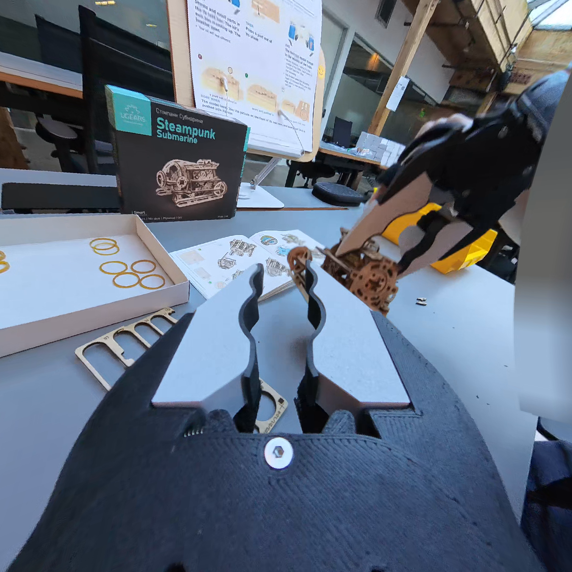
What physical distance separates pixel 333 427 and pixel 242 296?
6.2 centimetres

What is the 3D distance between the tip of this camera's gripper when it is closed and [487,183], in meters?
0.180

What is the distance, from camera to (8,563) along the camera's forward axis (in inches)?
4.63

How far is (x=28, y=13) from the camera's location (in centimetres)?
233.1

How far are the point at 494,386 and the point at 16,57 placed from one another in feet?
8.195

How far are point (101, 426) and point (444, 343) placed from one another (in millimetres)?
419

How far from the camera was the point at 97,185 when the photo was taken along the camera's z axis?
0.456m

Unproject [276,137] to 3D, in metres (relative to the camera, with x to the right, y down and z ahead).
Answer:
(-0.021, -0.318, 0.513)

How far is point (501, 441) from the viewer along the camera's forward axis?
0.827 ft

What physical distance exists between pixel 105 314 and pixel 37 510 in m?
0.135

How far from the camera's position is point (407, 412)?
6.2 centimetres

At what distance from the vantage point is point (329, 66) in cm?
456.8

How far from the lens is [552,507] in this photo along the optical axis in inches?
8.08

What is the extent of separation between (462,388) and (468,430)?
31.4cm

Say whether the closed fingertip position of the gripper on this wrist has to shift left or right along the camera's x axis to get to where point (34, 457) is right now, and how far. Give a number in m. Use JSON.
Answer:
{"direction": "left", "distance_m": 0.155}

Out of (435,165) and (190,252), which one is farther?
(190,252)

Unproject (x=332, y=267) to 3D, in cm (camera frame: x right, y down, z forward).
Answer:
(5.0, -2.0, 25.7)

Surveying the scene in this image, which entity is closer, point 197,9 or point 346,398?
point 346,398

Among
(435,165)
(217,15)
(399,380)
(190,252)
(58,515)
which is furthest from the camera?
(217,15)

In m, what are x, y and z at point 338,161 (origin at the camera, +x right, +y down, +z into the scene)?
(0.566, -1.340, 2.585)

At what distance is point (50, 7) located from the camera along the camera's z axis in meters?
2.385

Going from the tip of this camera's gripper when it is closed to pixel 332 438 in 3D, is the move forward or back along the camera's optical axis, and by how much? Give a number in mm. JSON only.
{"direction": "back", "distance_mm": 100}

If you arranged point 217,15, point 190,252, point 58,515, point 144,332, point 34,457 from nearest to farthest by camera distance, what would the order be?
1. point 58,515
2. point 34,457
3. point 144,332
4. point 190,252
5. point 217,15

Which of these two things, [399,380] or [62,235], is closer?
[399,380]

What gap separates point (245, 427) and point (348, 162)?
3028mm

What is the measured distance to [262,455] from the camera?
0.165 ft

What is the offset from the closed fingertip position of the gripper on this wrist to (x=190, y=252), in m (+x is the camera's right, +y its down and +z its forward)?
(-0.142, -0.036, 0.204)
